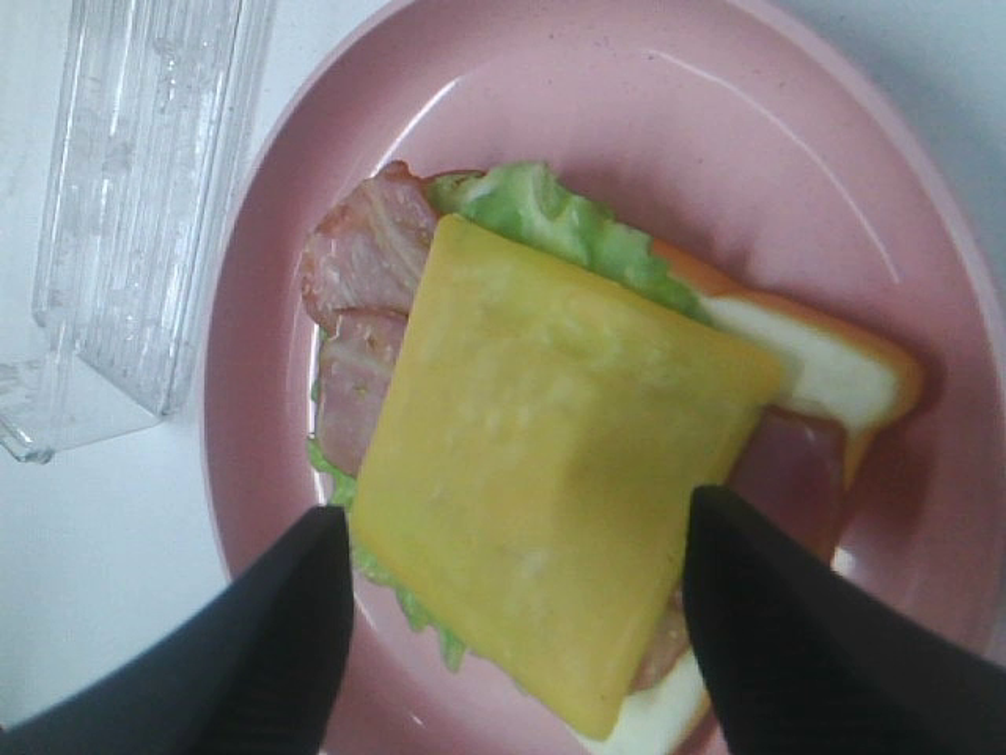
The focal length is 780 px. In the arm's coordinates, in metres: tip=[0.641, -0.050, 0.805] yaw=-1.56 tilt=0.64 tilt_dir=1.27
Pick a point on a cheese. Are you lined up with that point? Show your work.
Cheese: pixel (560, 409)
Where the gripper would land, going straight down: (619, 479)
Offset right in the picture ≈ -0.015 m
Offset up in the picture ≈ 0.011 m
Picture right, in the arm's axes = (cos(yaw), sin(yaw)) = (cos(-1.56), sin(-1.56)) = (0.011, -1.000)
Picture up, in the arm's axes = (-sin(yaw), cos(yaw)) = (1.000, 0.011)
Move = offset right · picture right + offset up · picture up = -0.015 · (0.011, -1.000) + 0.011 · (1.000, 0.011) = (0.011, 0.015) m
Goal = tip + move = (0.641, -0.050) + (0.011, 0.015) = (0.652, -0.035) m
Distance to move = √(0.011² + 0.015²) = 0.019 m
Lined up (within 0.02 m)? 0.019 < 0.02, so yes
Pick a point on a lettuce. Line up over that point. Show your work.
Lettuce: pixel (519, 200)
Where the gripper would land, going straight down: (619, 479)
Offset right in the picture ≈ -0.031 m
Offset up in the picture ≈ 0.053 m
Picture right, in the arm's axes = (cos(yaw), sin(yaw)) = (cos(-1.56), sin(-1.56)) = (0.011, -1.000)
Picture up, in the arm's axes = (-sin(yaw), cos(yaw)) = (1.000, 0.011)
Move = offset right · picture right + offset up · picture up = -0.031 · (0.011, -1.000) + 0.053 · (1.000, 0.011) = (0.053, 0.032) m
Goal = tip + move = (0.641, -0.050) + (0.053, 0.032) = (0.694, -0.018) m
Distance to move = √(0.053² + 0.032²) = 0.062 m
Lined up before the move (within 0.02 m)? 0.062 ≥ 0.02, so no
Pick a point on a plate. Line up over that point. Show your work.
Plate: pixel (708, 117)
Where the gripper would land, going straight down: (619, 479)
Offset right in the picture ≈ 0.002 m
Offset up in the picture ≈ 0.071 m
Picture right, in the arm's axes = (cos(yaw), sin(yaw)) = (cos(-1.56), sin(-1.56)) = (0.011, -1.000)
Picture up, in the arm's axes = (-sin(yaw), cos(yaw)) = (1.000, 0.011)
Move = offset right · picture right + offset up · picture up = 0.002 · (0.011, -1.000) + 0.071 · (1.000, 0.011) = (0.071, -0.001) m
Goal = tip + move = (0.641, -0.050) + (0.071, -0.001) = (0.712, -0.051) m
Distance to move = √(0.071² + (-0.001)²) = 0.071 m
Lined up before the move (within 0.02 m)? 0.071 ≥ 0.02, so no
